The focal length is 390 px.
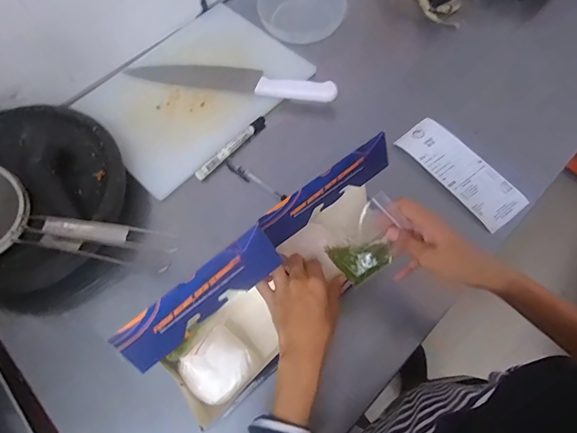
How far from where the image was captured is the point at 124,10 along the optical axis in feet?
2.12

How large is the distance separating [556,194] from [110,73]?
1621mm

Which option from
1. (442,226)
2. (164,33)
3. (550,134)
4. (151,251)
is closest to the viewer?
(442,226)

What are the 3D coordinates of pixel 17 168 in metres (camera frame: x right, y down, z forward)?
(-0.382, -0.068, 0.553)

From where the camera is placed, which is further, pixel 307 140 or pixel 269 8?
pixel 269 8

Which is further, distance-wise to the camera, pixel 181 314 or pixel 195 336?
pixel 195 336

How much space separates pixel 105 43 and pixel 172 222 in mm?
338

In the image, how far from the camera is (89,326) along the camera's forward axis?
0.53 metres

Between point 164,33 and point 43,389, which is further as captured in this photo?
point 164,33

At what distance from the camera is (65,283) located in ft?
1.81

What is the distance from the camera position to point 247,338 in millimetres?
499

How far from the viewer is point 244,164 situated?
2.002 ft

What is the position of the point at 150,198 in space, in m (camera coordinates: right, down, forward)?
(-0.207, -0.026, 0.587)

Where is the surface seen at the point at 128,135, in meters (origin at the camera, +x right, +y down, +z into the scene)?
(-0.255, -0.129, 0.623)

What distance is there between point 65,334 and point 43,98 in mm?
393

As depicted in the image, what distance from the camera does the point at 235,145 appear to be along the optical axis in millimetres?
610

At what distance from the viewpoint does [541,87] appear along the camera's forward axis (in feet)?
4.65

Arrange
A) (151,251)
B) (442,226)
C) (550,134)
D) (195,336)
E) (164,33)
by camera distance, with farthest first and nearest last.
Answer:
(550,134), (164,33), (151,251), (195,336), (442,226)

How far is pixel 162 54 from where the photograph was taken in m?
0.72

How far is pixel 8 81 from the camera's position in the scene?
1.969 feet

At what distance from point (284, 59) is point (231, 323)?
0.46 metres

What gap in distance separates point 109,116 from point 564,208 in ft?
5.50

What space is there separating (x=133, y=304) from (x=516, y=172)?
148.6 centimetres
